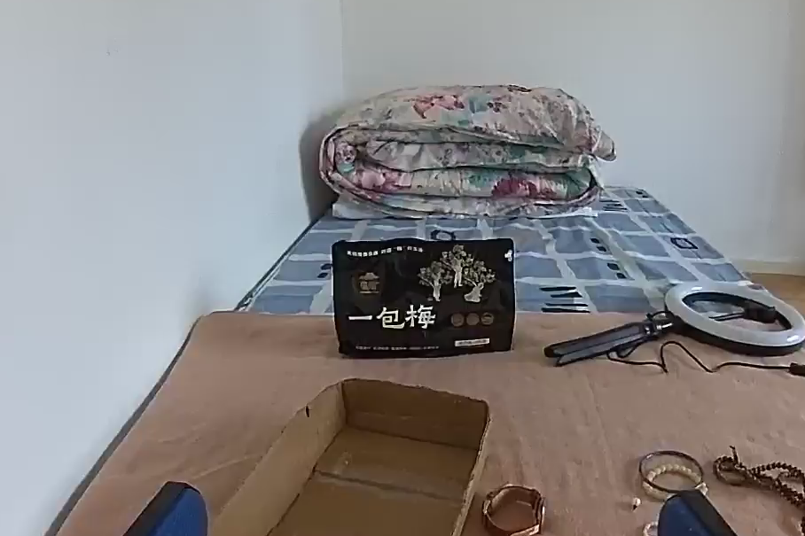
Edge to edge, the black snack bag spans 0.15 m.
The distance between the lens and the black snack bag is 0.69 m.
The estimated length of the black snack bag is 0.23 m.
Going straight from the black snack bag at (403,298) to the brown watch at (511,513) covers 0.33 m.
